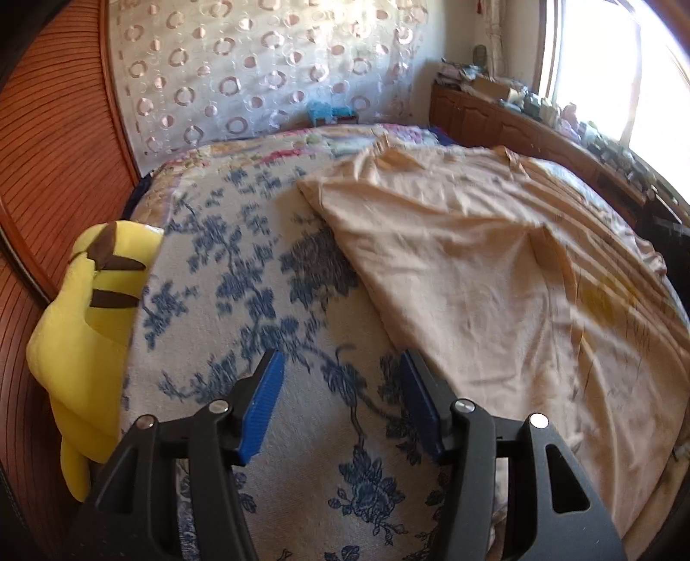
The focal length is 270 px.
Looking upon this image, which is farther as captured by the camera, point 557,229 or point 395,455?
point 557,229

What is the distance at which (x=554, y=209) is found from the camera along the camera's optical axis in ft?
0.757

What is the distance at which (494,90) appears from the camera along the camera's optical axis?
117.5 centimetres

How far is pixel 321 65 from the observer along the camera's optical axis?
137.8 centimetres

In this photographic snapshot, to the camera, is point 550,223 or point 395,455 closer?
point 395,455

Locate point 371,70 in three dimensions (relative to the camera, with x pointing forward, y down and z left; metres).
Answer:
(1.464, -1.587, -0.207)

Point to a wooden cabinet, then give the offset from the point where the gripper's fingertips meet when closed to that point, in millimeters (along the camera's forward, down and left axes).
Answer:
(509, 125), offset (1038, -1028, -1028)

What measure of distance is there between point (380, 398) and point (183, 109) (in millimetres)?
2057

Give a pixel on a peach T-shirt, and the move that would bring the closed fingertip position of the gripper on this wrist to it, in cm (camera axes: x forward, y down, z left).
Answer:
(466,276), offset (2.9, -4.1, -8.0)

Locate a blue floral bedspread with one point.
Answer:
[242,276]

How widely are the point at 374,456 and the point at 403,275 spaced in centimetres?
9.9

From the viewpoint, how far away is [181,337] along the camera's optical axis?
136mm

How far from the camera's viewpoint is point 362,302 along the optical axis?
0.506 ft

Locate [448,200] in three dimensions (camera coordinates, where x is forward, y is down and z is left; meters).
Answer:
(0.223, -0.079, -0.097)

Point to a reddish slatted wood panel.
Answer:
(48, 143)

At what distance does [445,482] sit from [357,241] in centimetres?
14.3

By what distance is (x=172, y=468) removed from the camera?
5.4cm

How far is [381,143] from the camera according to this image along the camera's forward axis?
0.287m

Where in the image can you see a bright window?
(621, 65)

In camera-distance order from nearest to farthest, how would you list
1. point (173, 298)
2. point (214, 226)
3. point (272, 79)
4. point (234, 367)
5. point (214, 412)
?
point (214, 412)
point (234, 367)
point (173, 298)
point (214, 226)
point (272, 79)

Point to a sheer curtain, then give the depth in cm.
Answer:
(259, 74), 129.6 cm

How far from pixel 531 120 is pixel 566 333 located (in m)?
1.644

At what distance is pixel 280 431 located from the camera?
4.21 inches
